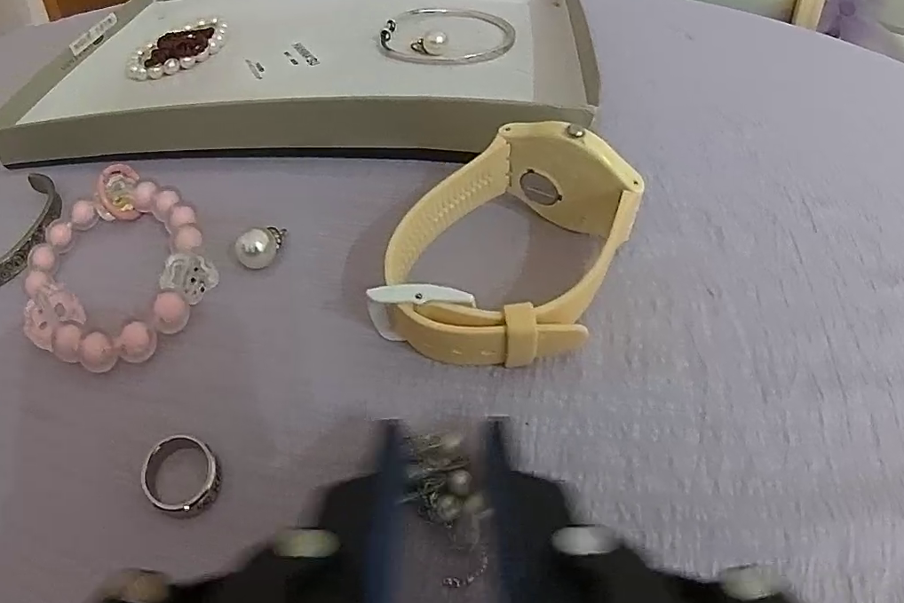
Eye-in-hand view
If the yellow watch slid steadily rightward across the picture while the pearl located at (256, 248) stayed put, would their side-to-side gap shrink at first? Answer: no
Where would you grab the pearl, its left or right side, to pull it in toward the middle of the image? Answer: right
